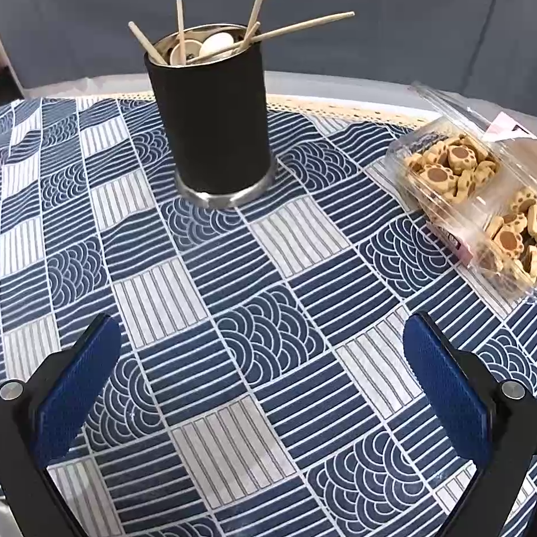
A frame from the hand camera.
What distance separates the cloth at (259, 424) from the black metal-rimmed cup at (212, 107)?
About 25.5 cm.
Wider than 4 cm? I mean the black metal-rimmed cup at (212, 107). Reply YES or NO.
YES.
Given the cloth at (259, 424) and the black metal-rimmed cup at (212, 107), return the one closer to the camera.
The cloth is closer to the camera.
